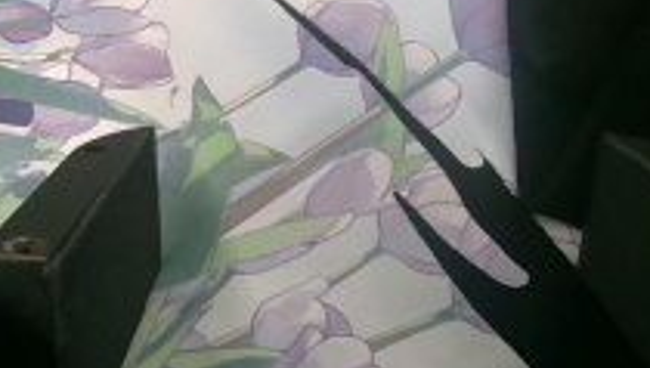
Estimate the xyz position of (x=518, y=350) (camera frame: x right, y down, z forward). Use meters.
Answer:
(0.024, 0.021, 0.087)

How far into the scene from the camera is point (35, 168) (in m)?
0.092

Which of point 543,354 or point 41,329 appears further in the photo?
point 543,354

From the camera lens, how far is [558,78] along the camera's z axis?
100mm

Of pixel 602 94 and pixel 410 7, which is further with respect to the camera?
pixel 410 7

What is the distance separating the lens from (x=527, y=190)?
0.095 m

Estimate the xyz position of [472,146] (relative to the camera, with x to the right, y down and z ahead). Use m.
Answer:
(0.021, -0.005, 0.096)

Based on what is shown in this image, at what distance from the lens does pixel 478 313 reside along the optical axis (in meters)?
0.089

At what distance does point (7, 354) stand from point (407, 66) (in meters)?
0.079

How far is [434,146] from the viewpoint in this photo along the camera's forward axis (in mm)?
97

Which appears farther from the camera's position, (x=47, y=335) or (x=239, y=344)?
(x=239, y=344)

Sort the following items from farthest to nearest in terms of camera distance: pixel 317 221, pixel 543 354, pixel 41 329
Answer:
pixel 317 221 > pixel 543 354 > pixel 41 329

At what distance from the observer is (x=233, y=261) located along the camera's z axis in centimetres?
9.3

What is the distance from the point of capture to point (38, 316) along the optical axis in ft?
0.211

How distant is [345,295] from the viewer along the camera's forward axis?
3.91 inches

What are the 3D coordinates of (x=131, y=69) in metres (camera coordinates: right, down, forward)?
(-0.032, -0.019, 0.110)

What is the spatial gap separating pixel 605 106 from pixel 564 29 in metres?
0.013

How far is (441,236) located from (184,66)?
5.4cm

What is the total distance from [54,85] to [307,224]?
0.166 feet

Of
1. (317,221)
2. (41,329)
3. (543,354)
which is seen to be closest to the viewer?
(41,329)

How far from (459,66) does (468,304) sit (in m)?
0.044

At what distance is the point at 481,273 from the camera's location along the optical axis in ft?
0.296
